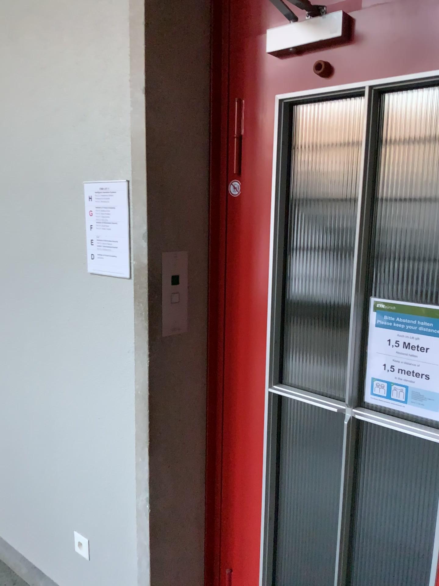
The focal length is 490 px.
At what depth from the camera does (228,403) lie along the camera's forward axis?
165cm

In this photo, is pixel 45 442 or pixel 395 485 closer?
pixel 45 442

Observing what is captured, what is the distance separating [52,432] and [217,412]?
0.70 m

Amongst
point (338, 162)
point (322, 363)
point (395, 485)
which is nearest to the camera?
point (338, 162)

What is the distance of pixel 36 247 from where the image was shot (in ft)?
6.05

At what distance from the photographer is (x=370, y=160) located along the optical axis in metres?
1.26

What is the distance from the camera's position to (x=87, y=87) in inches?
60.7

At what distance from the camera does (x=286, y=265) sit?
6.59ft

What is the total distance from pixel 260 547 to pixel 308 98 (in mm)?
1445

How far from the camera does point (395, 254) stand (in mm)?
3543

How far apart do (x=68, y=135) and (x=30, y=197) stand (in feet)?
1.10

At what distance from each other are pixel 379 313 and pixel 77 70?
119cm

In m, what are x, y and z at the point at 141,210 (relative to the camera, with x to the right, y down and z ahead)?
(-0.22, -0.22, 1.41)

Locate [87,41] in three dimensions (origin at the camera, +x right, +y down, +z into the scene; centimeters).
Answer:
(-41, -76, 152)

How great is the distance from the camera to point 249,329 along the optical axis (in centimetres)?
154

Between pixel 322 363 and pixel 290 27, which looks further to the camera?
pixel 322 363

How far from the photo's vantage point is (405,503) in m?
3.81

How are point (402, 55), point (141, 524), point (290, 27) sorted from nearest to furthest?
point (402, 55)
point (290, 27)
point (141, 524)

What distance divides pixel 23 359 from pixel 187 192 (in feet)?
3.49

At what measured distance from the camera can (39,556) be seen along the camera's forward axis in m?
2.11

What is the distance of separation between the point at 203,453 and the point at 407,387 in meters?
0.74

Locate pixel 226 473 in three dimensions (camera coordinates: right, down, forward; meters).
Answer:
(0.03, 0.66, 1.71)

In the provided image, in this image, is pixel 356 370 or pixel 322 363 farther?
pixel 322 363
